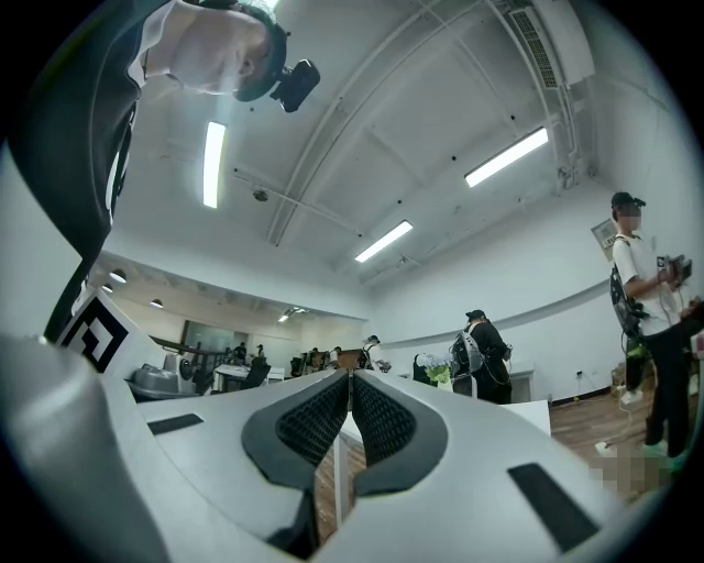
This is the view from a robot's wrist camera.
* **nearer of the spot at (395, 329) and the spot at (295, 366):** the spot at (395, 329)
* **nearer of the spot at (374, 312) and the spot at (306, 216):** the spot at (306, 216)
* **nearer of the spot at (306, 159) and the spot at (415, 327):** the spot at (306, 159)
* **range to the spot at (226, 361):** 12 feet
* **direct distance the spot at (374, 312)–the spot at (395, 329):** 3 feet
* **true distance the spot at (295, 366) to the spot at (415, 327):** 13 feet
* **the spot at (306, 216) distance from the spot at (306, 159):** 3 feet
